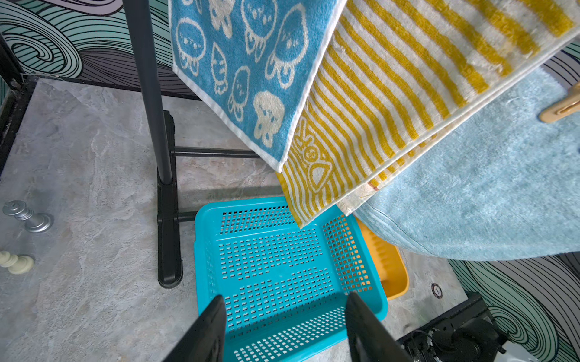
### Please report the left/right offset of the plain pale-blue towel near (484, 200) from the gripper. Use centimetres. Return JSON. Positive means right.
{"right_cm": 22.1}

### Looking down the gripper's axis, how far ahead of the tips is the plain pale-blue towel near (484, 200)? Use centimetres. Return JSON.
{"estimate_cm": 13.2}

